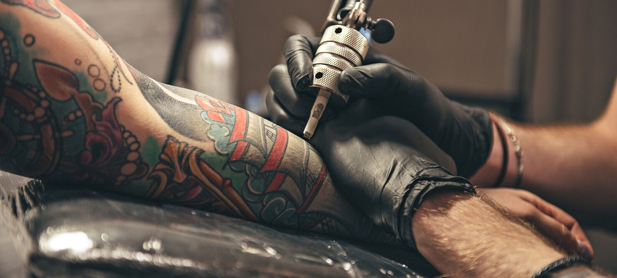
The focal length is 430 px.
Relative to the camera, the beaded bracelet at pixel (516, 150) sits at a depth of 43.6cm.
Relative to the camera, the black latex glove at pixel (401, 102) sits at a depth of 33.3cm.
Relative to the camera, the knurled metal grip at pixel (337, 59) sits at a depth of 29.7cm.
Relative to the camera, the surface at (306, 198) sits at a depth of 29.6cm.
Relative to the camera, the surface at (204, 185) sits at a depth of 27.5cm.
Relative to the camera, the surface at (319, 166) sits at a depth of 30.8cm.
The surface at (319, 66) appears at a camera distance of 29.8cm.
